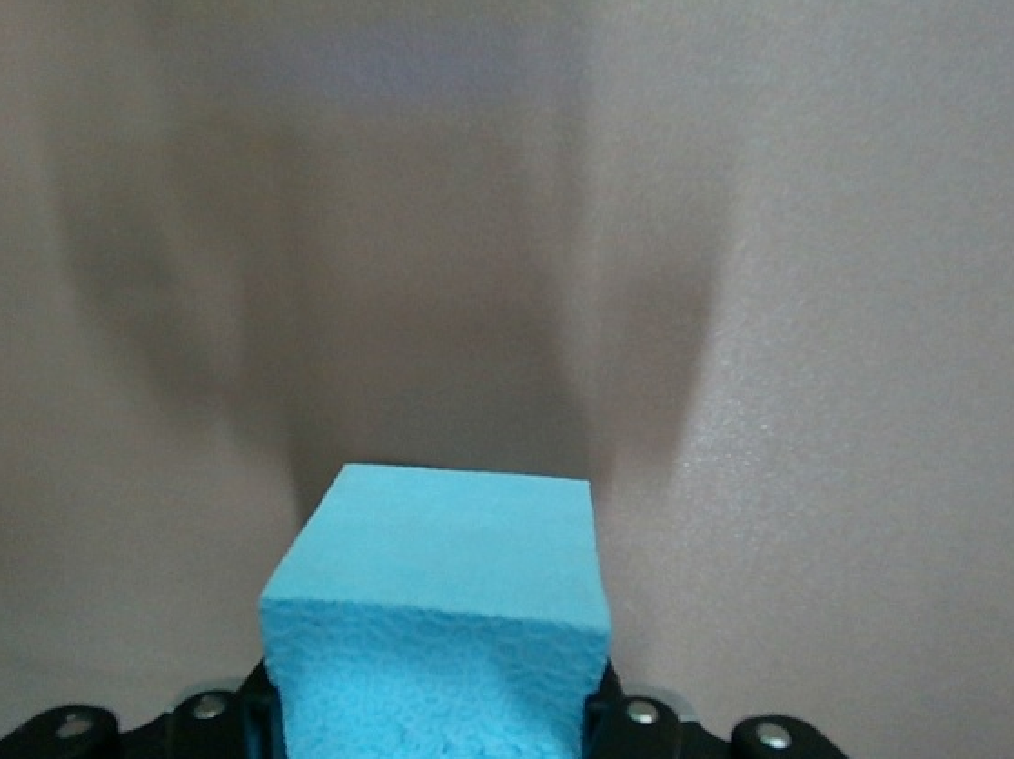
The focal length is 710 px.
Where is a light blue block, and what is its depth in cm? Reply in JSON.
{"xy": [437, 612], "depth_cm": 11.3}
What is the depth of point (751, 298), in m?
0.146
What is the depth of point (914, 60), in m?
0.127
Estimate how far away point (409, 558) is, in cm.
12.7
